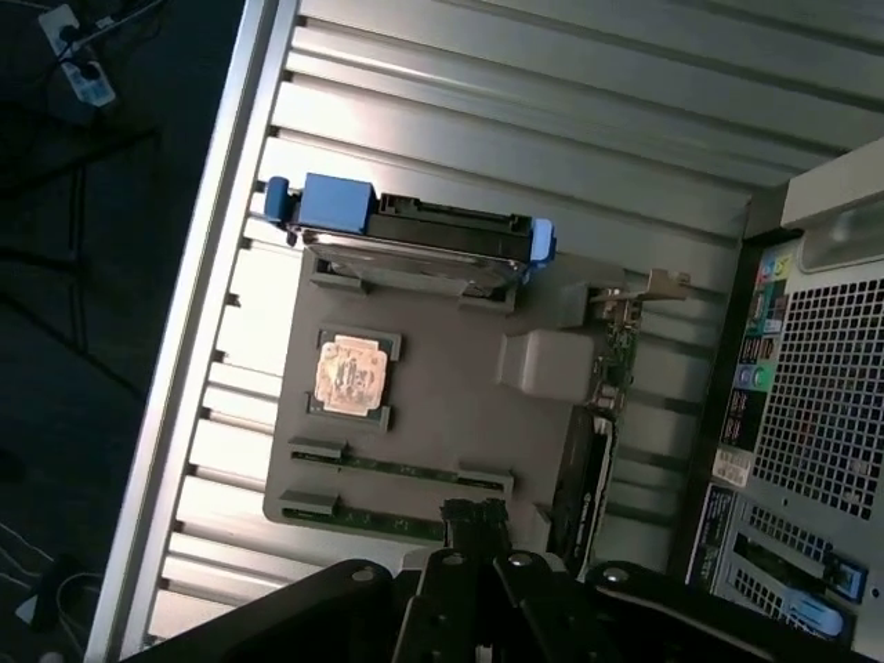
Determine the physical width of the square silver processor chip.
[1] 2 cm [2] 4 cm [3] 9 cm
[2] 4 cm
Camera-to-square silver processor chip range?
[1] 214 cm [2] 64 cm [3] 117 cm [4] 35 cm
[4] 35 cm
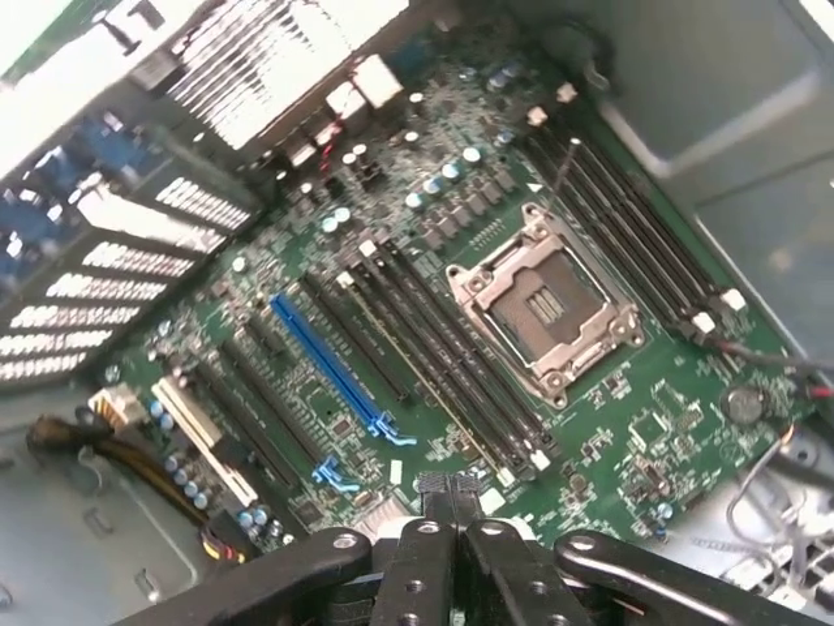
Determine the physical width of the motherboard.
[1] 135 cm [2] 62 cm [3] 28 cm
[3] 28 cm
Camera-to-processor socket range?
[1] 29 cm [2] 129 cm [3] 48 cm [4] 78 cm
[1] 29 cm
